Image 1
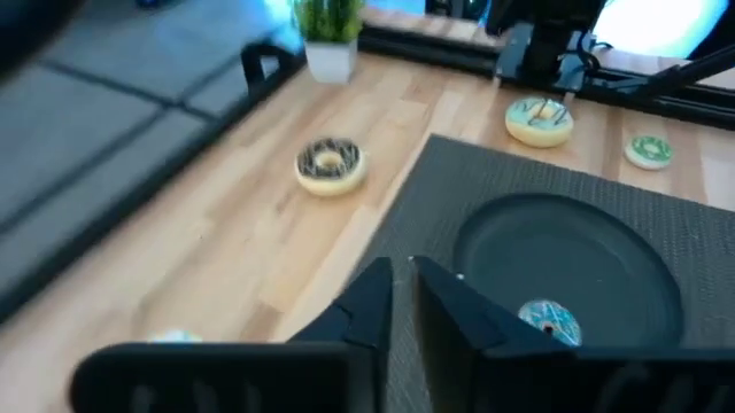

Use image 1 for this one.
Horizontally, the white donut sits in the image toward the right.
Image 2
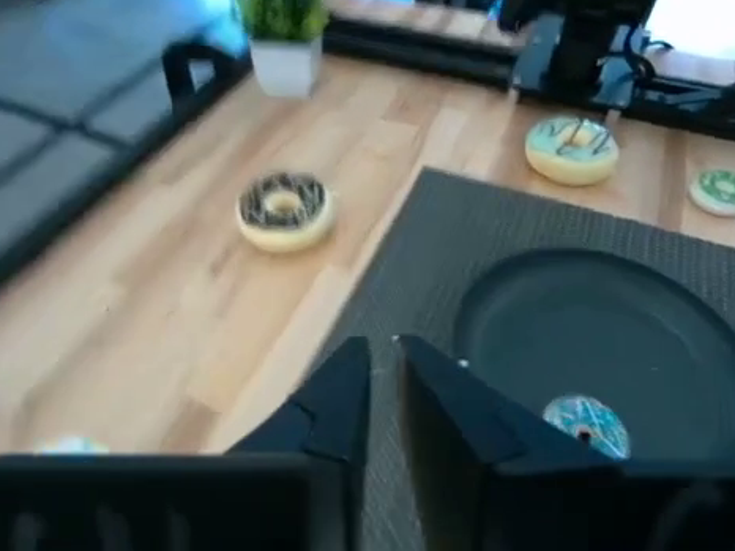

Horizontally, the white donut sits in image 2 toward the right.
